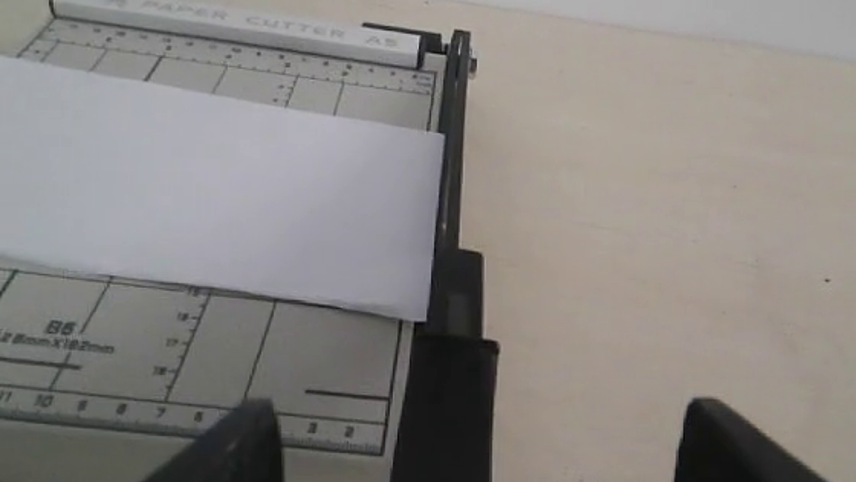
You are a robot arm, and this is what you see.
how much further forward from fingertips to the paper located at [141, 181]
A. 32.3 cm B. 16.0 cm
B
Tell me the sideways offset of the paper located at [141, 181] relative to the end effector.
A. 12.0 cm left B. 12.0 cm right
A
